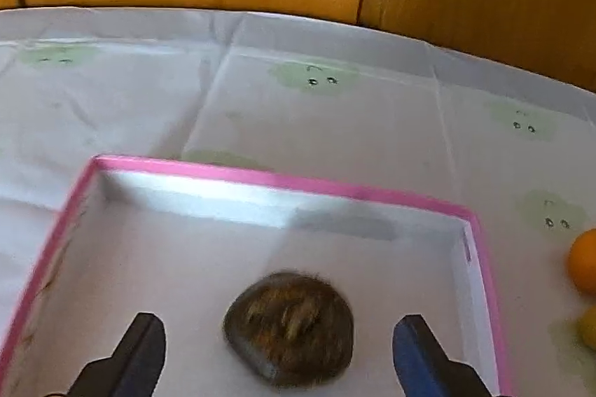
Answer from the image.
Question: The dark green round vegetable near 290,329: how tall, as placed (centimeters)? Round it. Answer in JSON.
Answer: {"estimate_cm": 3}

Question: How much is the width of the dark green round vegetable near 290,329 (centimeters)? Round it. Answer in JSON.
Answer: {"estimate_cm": 5}

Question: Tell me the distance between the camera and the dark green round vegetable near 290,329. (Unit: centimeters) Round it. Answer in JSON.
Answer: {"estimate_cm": 15}

